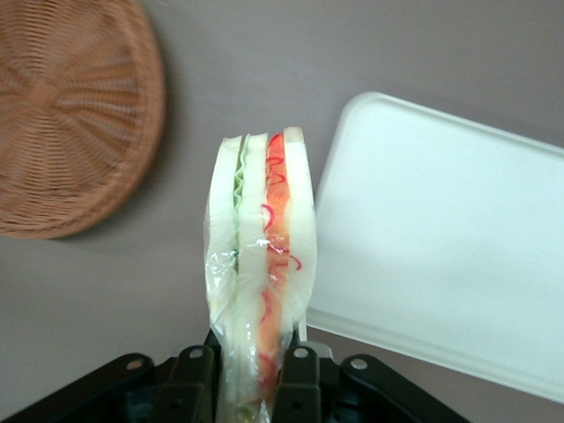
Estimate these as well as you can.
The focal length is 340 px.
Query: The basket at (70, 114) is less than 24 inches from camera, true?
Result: Yes.
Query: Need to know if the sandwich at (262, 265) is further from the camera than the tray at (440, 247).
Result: No.
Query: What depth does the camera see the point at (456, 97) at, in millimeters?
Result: 357
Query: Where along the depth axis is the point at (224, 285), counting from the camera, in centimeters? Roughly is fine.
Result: 14
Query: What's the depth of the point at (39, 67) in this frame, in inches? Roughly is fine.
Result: 14
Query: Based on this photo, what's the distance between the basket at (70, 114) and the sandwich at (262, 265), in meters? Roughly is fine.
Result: 0.34
